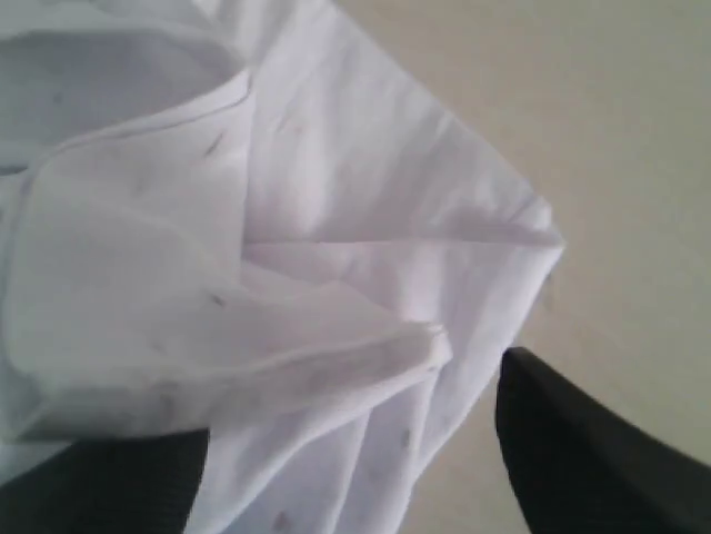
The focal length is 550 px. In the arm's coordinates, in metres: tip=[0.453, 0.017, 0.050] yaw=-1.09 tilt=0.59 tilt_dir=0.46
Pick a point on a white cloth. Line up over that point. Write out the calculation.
White cloth: pixel (264, 249)
Going straight down, the gripper lands at: (354, 392)
Error right in the image ≈ -0.028 m
Error up in the image ≈ 0.043 m
Image right, in the arm's axes = (cos(yaw), sin(yaw)) = (cos(-1.09), sin(-1.09)) = (0.462, -0.887)
Image up, in the arm's axes = (-sin(yaw), cos(yaw)) = (0.887, 0.462)
Move = error right × image right + error up × image up = -0.028 × (0.462, -0.887) + 0.043 × (0.887, 0.462) = (0.025, 0.045) m
Goal = tip + move = (0.453, 0.017) + (0.025, 0.045) = (0.478, 0.062) m
Distance to move = √(0.025² + 0.045²) = 0.051 m
Lined up already (within 0.02 m)? 0.051 ≥ 0.02, so no
